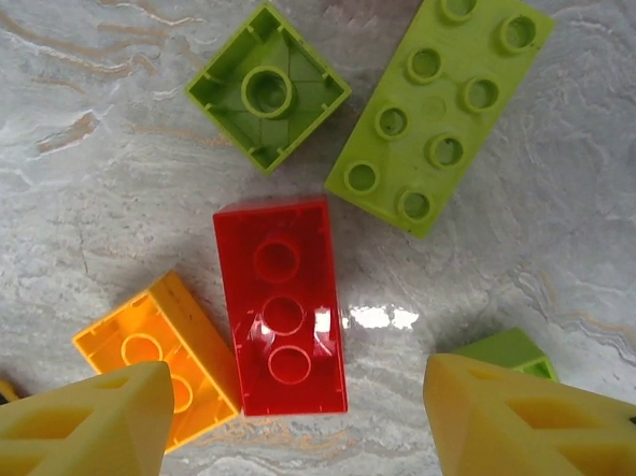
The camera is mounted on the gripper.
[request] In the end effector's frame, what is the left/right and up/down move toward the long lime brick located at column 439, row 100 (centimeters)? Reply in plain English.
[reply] To center the long lime brick located at column 439, row 100 on the tool axis, the gripper moves 3.7cm to the right and 5.4cm up.
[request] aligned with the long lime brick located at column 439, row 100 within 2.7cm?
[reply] nope
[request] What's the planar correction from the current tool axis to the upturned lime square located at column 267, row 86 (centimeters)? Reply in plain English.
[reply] Getting the TCP in line with the upturned lime square located at column 267, row 86 takes 0.8cm to the left and 5.5cm up.
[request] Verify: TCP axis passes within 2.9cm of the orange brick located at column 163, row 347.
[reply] nope
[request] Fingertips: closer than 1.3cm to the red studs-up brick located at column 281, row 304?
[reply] nope
